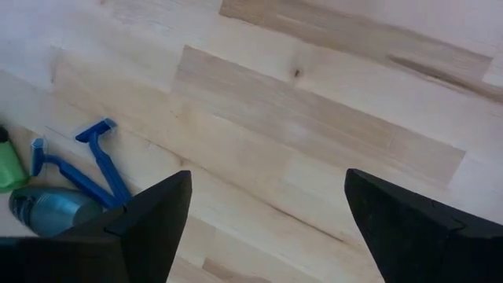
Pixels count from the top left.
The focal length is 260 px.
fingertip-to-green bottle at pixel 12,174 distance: 11.6 inches
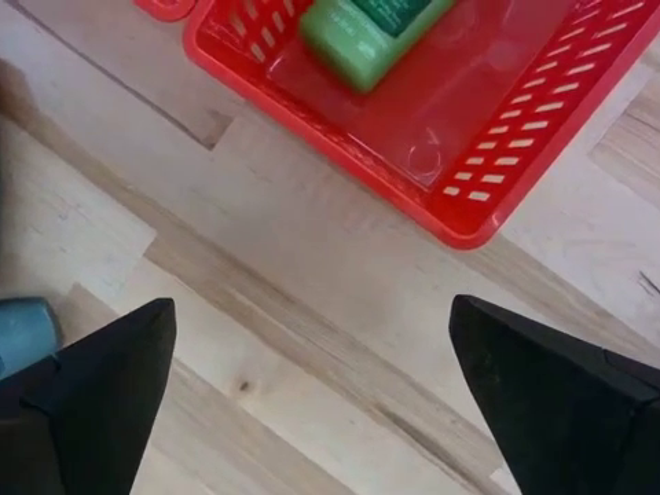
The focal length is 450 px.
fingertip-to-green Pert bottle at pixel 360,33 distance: 4.2 inches
